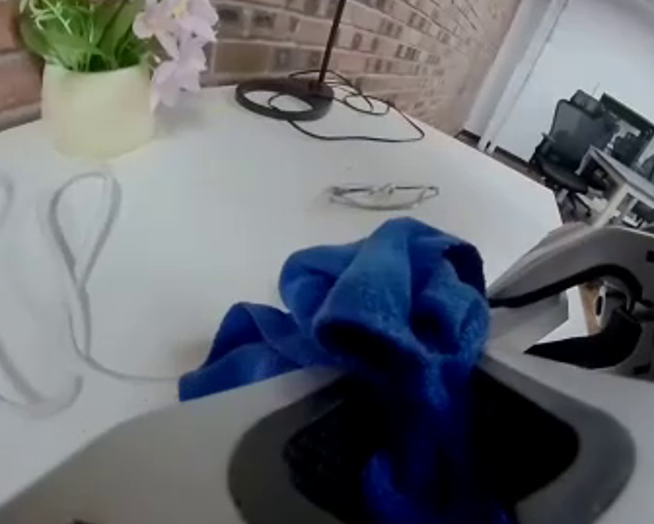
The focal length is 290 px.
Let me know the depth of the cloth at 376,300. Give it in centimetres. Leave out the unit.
8.7
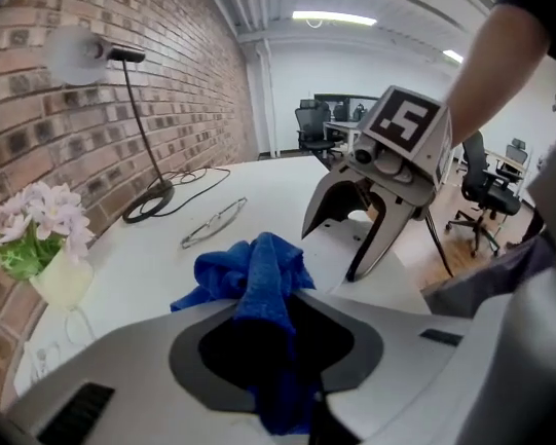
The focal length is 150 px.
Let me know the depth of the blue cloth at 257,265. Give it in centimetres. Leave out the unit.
10.1
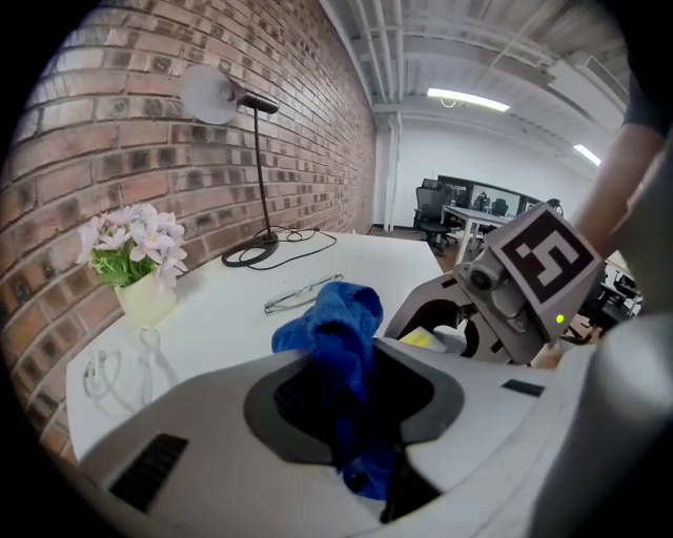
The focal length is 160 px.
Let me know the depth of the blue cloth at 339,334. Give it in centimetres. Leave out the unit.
9.2
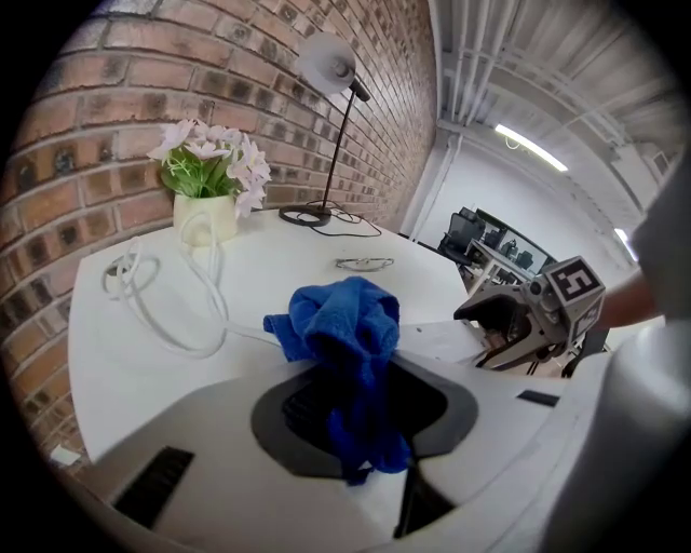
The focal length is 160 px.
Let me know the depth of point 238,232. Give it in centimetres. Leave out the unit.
27.4
